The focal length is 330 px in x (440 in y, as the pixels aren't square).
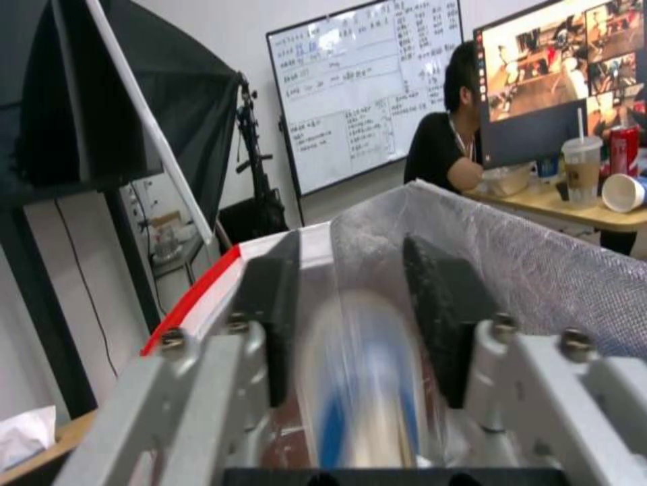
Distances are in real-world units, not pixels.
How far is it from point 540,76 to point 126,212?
147.3cm

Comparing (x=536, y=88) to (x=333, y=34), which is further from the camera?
(x=333, y=34)

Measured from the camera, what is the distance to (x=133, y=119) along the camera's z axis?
1163 millimetres

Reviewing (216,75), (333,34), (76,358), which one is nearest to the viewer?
(76,358)

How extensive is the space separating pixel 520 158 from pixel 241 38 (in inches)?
76.29

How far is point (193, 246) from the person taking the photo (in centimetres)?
184.6

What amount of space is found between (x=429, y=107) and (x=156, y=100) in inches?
79.71

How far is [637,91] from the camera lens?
0.939 metres

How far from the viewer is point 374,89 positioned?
238.1 cm

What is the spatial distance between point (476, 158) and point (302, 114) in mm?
1255

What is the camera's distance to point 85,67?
0.946m

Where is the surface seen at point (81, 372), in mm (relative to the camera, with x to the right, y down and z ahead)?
(-594, 235, 792)

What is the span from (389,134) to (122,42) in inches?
72.99

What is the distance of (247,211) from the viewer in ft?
8.212

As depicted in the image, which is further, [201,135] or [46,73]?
[201,135]

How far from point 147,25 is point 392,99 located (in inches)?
69.78

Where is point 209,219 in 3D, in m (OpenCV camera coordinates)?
(-0.404, -0.067, 1.157)

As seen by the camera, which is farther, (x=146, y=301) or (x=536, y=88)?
(x=146, y=301)

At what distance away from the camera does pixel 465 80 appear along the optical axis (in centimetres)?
139.4

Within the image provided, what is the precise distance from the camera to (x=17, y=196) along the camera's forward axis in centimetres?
68.7

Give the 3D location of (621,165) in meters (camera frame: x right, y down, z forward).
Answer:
(0.860, -0.171, 0.931)

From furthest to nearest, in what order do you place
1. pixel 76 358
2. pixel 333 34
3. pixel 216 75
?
pixel 333 34, pixel 216 75, pixel 76 358

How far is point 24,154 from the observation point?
71.8 cm
